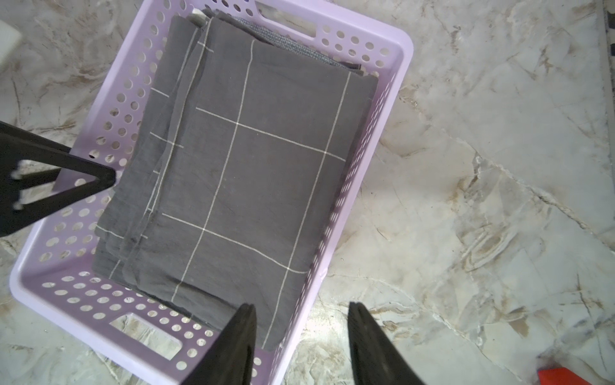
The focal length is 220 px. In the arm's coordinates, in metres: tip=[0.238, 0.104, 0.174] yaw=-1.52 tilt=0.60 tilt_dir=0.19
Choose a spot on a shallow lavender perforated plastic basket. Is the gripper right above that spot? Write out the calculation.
Shallow lavender perforated plastic basket: at (76, 293)
Going straight down, the gripper lands at: (313, 275)
Gap right in the picture ~ -0.218 m
Gap up in the picture ~ -0.024 m
Picture right, in the arm's axes = (cos(yaw), sin(yaw)) = (cos(-1.52), sin(-1.52)) = (0.051, -0.999)
Picture up, in the arm's axes = (-sin(yaw), cos(yaw)) = (0.999, 0.051)
Move = gap right * picture right + gap up * picture up = -0.218 * (0.051, -0.999) + (-0.024) * (0.999, 0.051) = (-0.035, 0.217) m
Target = tip + move = (0.238, 0.104) + (-0.035, 0.217) = (0.203, 0.321) m
Distance to move = sqrt((-0.035)**2 + 0.217**2) = 0.220 m
Lined up (within 0.02 m)? 0.220 >= 0.02, so no
